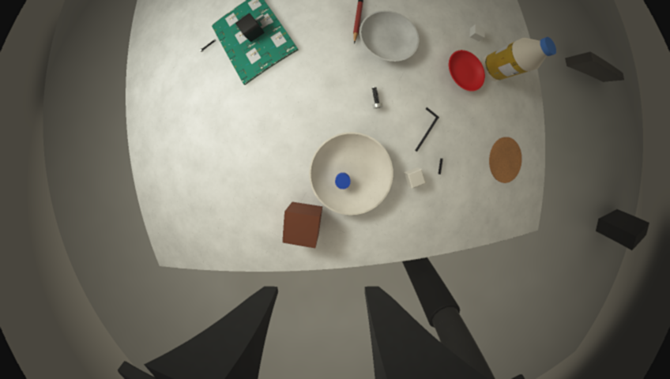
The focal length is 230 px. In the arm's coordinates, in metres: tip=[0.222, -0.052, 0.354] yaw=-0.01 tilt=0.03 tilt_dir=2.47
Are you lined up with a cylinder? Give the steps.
Cylinder: at (342, 181)
Going straight down, the gripper lands at: (336, 180)
Error right in the image ≈ 0.011 m
Error up in the image ≈ -0.001 m
Image right, in the arm's axes = (cos(yaw), sin(yaw)) = (cos(-0.01), sin(-0.01)) = (1.000, -0.010)
Image up, in the arm's axes = (-sin(yaw), cos(yaw)) = (0.010, 1.000)
Move = error right × image right + error up × image up = 0.011 × (1.000, -0.010) + (-0.001) × (0.010, 1.000) = (0.011, -0.001) m
New position = tip + move = (0.222, -0.052) + (0.011, -0.001) = (0.233, -0.053) m
Length of the move = √(0.011² + (-0.001)²) = 0.011 m
Lined up (within 0.02 m)? 0.011 < 0.02, so yes
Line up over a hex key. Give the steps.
Hex key: at (429, 129)
Going straight down, the gripper lands at: (336, 180)
Error right in the image ≈ 0.177 m
Error up in the image ≈ 0.091 m
Image right, in the arm's axes = (cos(yaw), sin(yaw)) = (cos(-0.01), sin(-0.01)) = (1.000, -0.010)
Image up, in the arm's axes = (-sin(yaw), cos(yaw)) = (0.010, 1.000)
Move = error right × image right + error up × image up = 0.177 × (1.000, -0.010) + 0.091 × (0.010, 1.000) = (0.178, 0.089) m
New position = tip + move = (0.222, -0.052) + (0.178, 0.089) = (0.400, 0.037) m
Length of the move = √(0.178² + 0.089²) = 0.199 m
Lined up to begin with (within 0.02 m)? 0.199 ≥ 0.02, so no
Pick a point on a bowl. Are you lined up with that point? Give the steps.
Bowl: at (360, 169)
Going straight down, the gripper lands at: (336, 180)
Error right in the image ≈ 0.045 m
Error up in the image ≈ 0.016 m
Image right, in the arm's axes = (cos(yaw), sin(yaw)) = (cos(-0.01), sin(-0.01)) = (1.000, -0.010)
Image up, in the arm's axes = (-sin(yaw), cos(yaw)) = (0.010, 1.000)
Move = error right × image right + error up × image up = 0.045 × (1.000, -0.010) + 0.016 × (0.010, 1.000) = (0.045, 0.016) m
New position = tip + move = (0.222, -0.052) + (0.045, 0.016) = (0.267, -0.036) m
Length of the move = √(0.045² + 0.016²) = 0.048 m
Lined up (within 0.02 m)? 0.048 ≥ 0.02, so no
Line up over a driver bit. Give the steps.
Driver bit: at (440, 166)
Going straight down, the gripper lands at: (336, 180)
Error right in the image ≈ 0.201 m
Error up in the image ≈ 0.022 m
Image right, in the arm's axes = (cos(yaw), sin(yaw)) = (cos(-0.01), sin(-0.01)) = (1.000, -0.010)
Image up, in the arm's axes = (-sin(yaw), cos(yaw)) = (0.010, 1.000)
Move = error right × image right + error up × image up = 0.201 × (1.000, -0.010) + 0.022 × (0.010, 1.000) = (0.201, 0.020) m
New position = tip + move = (0.222, -0.052) + (0.201, 0.020) = (0.423, -0.032) m
Length of the move = √(0.201² + 0.020²) = 0.202 m
Lined up to begin with (within 0.02 m)? 0.202 ≥ 0.02, so no
